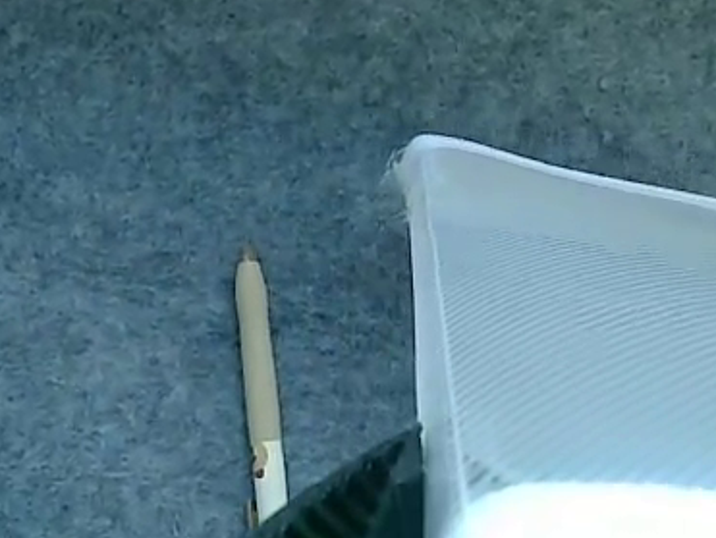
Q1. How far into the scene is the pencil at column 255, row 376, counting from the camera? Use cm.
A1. 30.8

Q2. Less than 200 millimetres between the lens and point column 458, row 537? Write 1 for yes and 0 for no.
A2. 1

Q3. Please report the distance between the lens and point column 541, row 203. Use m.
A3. 0.278

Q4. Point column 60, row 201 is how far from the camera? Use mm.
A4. 333

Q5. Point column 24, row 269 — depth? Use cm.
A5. 32.9

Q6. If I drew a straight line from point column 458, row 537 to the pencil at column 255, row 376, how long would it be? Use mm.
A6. 214

